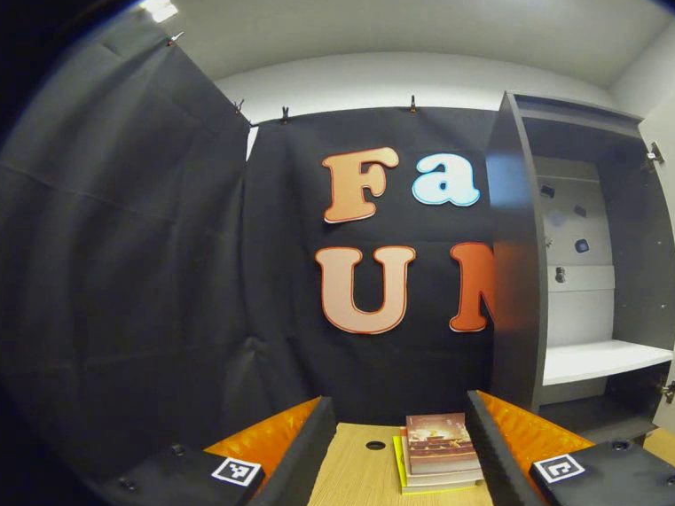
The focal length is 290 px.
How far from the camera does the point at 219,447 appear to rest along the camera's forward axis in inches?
3.36

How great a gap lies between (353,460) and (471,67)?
233.0 centimetres

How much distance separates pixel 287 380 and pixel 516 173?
1010 millimetres

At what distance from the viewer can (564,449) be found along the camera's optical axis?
5.5cm

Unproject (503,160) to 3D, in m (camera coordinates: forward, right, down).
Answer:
(0.528, 0.359, -0.246)

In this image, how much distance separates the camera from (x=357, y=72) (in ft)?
5.098

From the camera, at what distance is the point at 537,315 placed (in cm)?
35.8

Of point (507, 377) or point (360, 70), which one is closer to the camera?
point (507, 377)

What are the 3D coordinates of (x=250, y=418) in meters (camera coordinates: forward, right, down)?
(0.750, -0.319, 0.593)

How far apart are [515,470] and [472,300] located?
32.14 inches

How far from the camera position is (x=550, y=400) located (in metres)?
0.496

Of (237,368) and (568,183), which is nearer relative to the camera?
(568,183)

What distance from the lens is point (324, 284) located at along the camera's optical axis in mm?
948

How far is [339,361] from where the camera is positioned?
90.9 centimetres

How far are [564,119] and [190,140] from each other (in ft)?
3.374

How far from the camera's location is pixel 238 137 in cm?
103.5

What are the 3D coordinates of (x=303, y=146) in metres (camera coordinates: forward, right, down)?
(1.106, -0.158, -0.499)

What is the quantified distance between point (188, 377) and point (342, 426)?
0.531 metres

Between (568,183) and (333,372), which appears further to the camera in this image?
(333,372)

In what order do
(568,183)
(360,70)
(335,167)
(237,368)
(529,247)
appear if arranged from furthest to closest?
(360,70) > (335,167) > (237,368) > (568,183) > (529,247)

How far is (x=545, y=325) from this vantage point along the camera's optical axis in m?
0.339

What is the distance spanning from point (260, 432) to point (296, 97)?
201.8 centimetres

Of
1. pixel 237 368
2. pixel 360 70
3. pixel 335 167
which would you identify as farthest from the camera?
pixel 360 70
